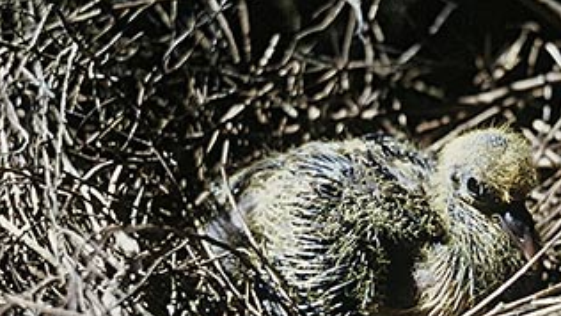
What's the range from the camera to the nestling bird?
around 56.4 cm

